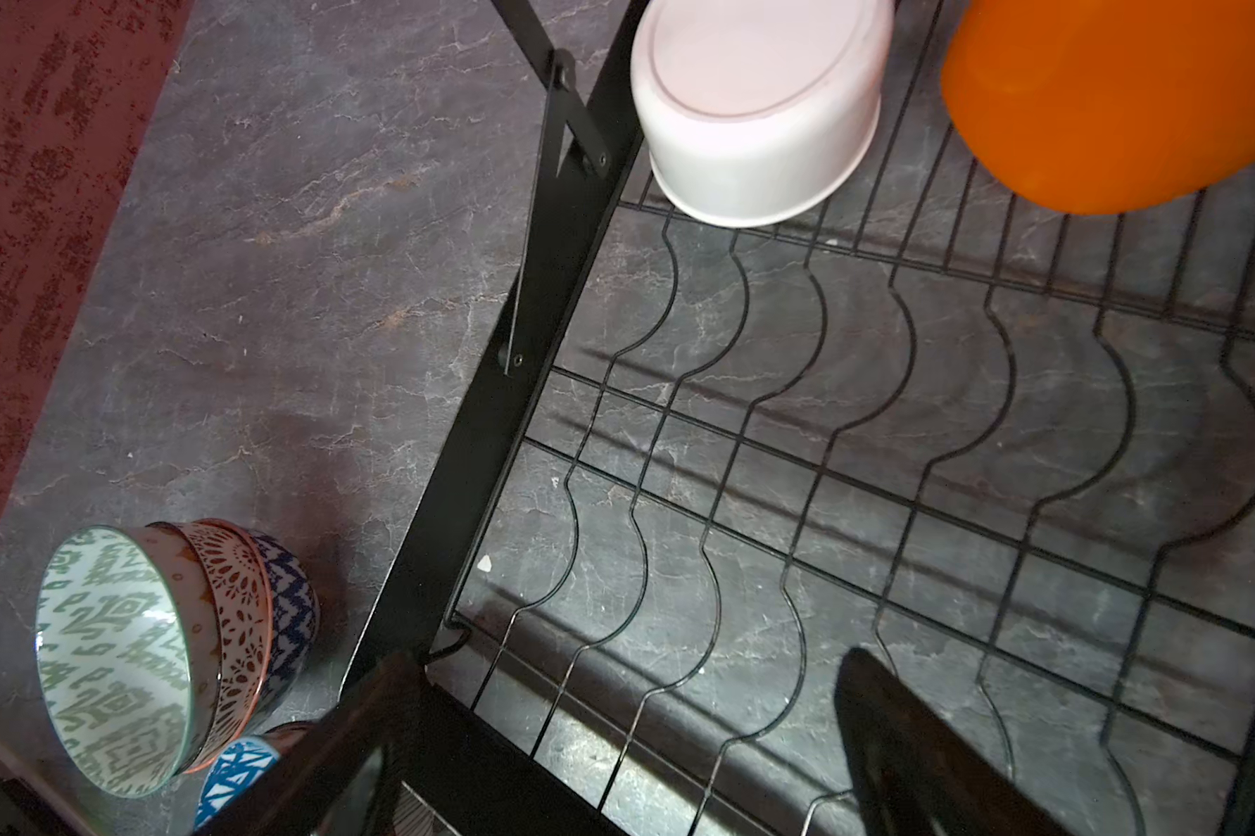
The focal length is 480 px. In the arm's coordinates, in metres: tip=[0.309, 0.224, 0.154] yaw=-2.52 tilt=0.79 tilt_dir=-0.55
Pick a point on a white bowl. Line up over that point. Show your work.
White bowl: pixel (757, 77)
Where the gripper would land: (724, 597)
Error right in the image ≈ 0.036 m
Error up in the image ≈ 0.184 m
Image right, in the arm's axes = (cos(yaw), sin(yaw)) = (cos(-2.52), sin(-2.52)) = (-0.813, -0.582)
Image up, in the arm's axes = (-sin(yaw), cos(yaw)) = (0.582, -0.813)
Move = error right × image right + error up × image up = 0.036 × (-0.813, -0.582) + 0.184 × (0.582, -0.813) = (0.078, -0.171) m
New position = tip + move = (0.309, 0.224) + (0.078, -0.171) = (0.387, 0.053) m
Distance to move = √(0.078² + (-0.171)²) = 0.188 m
Lined up to begin with (within 0.02 m)? 0.188 ≥ 0.02, so no
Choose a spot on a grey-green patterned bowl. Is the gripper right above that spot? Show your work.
Grey-green patterned bowl: pixel (115, 666)
Where the gripper would land: (724, 597)
Error right in the image ≈ -0.316 m
Error up in the image ≈ -0.038 m
Image right, in the arm's axes = (cos(yaw), sin(yaw)) = (cos(-2.52), sin(-2.52)) = (-0.813, -0.582)
Image up, in the arm's axes = (-sin(yaw), cos(yaw)) = (0.582, -0.813)
Move = error right × image right + error up × image up = -0.316 × (-0.813, -0.582) + (-0.038) × (0.582, -0.813) = (0.235, 0.215) m
New position = tip + move = (0.309, 0.224) + (0.235, 0.215) = (0.544, 0.439) m
Distance to move = √(0.235² + 0.215²) = 0.319 m
Lined up (within 0.02 m)? 0.319 ≥ 0.02, so no
